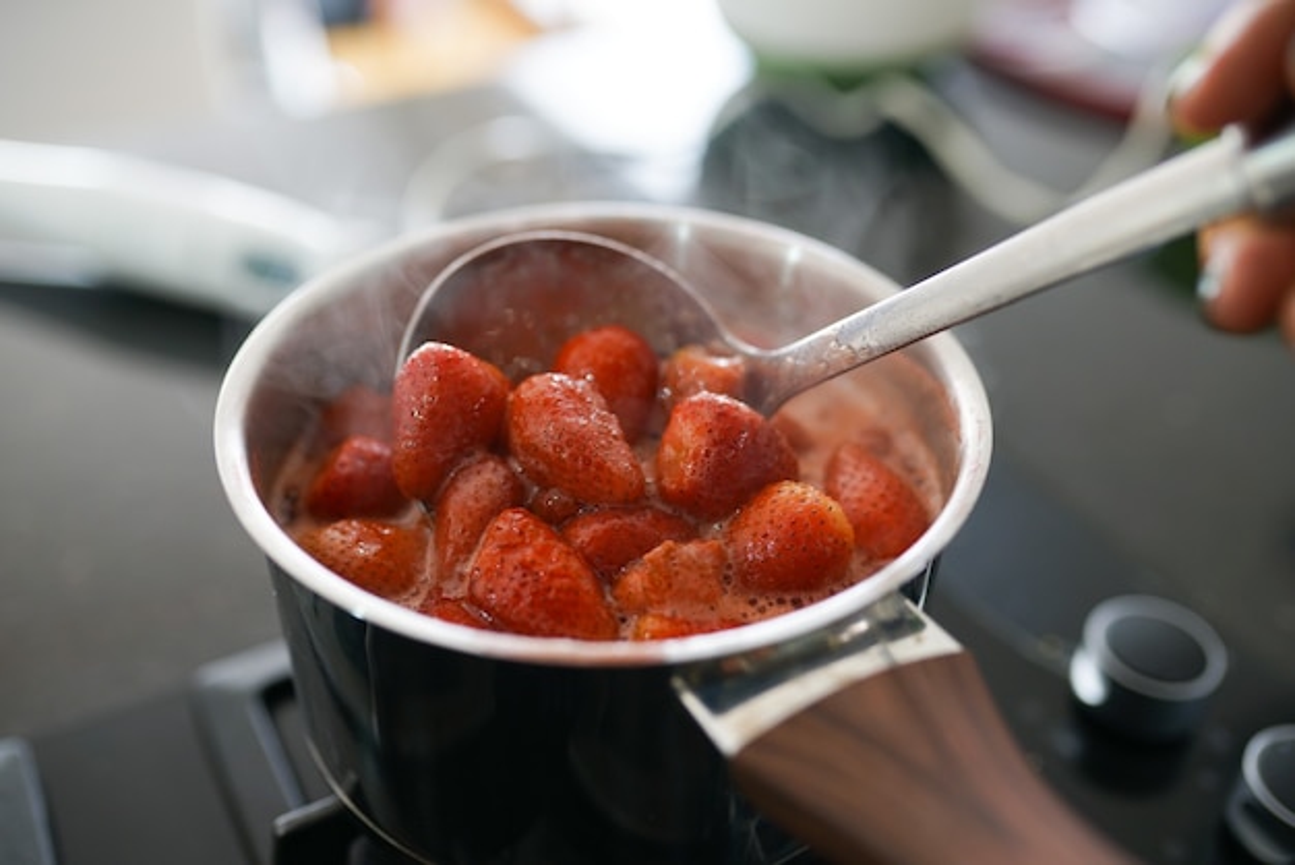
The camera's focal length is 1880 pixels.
the stove knob near <1147, 667> range from camera: 42.4 centimeters.
closer to camera (the red strawberry near <441, 414> vs the point at <251, 274>): The red strawberry near <441, 414>.
farther from lens, the point at <751, 741> or the point at <1271, 11>: The point at <1271, 11>.
the point at <689, 334> depth from viewpoint: 41.8 centimeters.
the stove knob near <1147, 667> / the red strawberry near <441, 414> distance: 17.1 centimeters.
